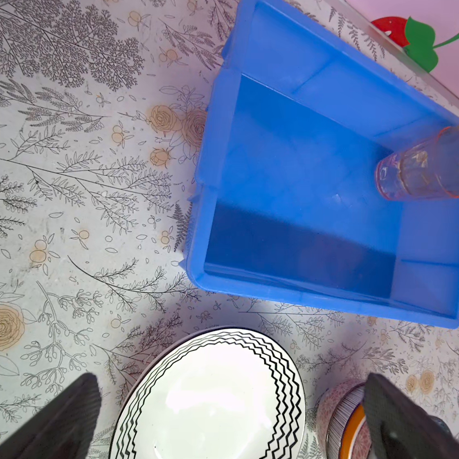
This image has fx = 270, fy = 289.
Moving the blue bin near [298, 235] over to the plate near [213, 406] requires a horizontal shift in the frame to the left.
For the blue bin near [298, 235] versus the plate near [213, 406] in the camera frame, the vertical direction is up.
